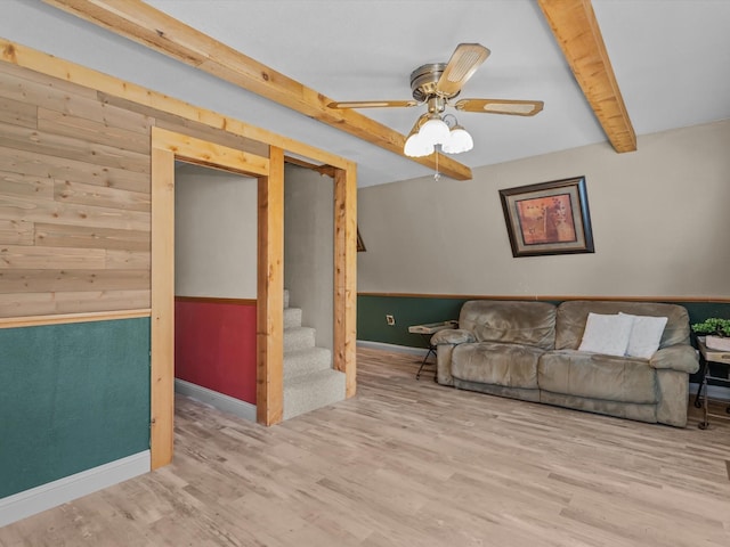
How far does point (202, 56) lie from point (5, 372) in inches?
73.4

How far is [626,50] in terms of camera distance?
227cm

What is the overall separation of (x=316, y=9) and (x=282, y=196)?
1715 mm

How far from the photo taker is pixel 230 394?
3699 mm

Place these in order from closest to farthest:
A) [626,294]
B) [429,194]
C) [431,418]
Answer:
[431,418] < [626,294] < [429,194]

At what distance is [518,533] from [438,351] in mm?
2656

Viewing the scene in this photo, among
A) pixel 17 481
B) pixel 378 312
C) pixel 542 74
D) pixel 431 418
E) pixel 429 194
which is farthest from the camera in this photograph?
pixel 378 312

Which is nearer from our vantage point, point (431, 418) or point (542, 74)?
point (542, 74)

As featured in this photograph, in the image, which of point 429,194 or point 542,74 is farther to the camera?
point 429,194

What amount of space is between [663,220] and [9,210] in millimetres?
4869

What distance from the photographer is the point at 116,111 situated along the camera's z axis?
7.97 feet

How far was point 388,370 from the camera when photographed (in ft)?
17.3

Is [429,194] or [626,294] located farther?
[429,194]

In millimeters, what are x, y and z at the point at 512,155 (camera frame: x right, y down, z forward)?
(1494, -1194, 4148)

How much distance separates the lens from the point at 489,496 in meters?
2.28

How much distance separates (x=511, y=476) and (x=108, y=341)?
8.33ft

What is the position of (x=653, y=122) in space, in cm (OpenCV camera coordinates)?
(234, -123, 333)

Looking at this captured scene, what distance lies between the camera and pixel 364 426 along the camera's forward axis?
333 cm

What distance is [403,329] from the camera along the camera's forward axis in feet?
20.9

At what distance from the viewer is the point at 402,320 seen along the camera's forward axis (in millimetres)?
6348

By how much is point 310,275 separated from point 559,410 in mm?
2750

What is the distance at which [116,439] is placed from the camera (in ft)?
8.05

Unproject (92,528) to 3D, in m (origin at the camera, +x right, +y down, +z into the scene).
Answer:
(-1.33, 1.25, 2.00)
